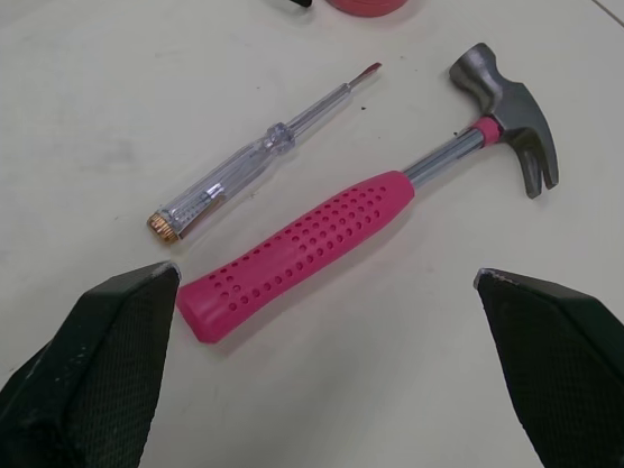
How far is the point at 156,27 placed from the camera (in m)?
0.195

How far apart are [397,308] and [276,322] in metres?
0.048

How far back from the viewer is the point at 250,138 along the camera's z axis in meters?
0.187

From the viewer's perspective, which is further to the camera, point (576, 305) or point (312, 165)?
point (312, 165)

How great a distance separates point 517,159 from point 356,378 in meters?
0.128

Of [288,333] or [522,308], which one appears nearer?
[522,308]

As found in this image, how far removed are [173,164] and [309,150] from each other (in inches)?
2.24

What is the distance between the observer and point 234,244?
0.171m

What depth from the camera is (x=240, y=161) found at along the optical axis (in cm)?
17.7

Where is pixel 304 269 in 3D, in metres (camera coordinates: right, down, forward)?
(-0.003, 0.013, 0.160)

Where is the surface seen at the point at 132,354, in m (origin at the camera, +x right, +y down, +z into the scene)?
(-0.030, 0.020, 0.071)

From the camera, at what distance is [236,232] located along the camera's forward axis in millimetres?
172

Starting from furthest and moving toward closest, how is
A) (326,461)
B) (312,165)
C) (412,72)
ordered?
1. (412,72)
2. (312,165)
3. (326,461)

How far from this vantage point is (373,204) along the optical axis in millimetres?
171

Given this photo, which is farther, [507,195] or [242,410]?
[507,195]

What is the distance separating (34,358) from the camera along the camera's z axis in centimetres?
6.0

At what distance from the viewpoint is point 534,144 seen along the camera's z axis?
20.0 cm

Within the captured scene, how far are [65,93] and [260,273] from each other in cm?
11.2

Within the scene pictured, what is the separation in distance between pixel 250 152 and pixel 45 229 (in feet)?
0.273

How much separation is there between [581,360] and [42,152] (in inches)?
7.30

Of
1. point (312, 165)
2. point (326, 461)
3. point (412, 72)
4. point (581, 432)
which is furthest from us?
point (412, 72)

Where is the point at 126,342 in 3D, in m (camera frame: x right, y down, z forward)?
(-0.030, 0.017, 0.068)

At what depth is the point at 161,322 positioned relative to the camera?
0.088 m
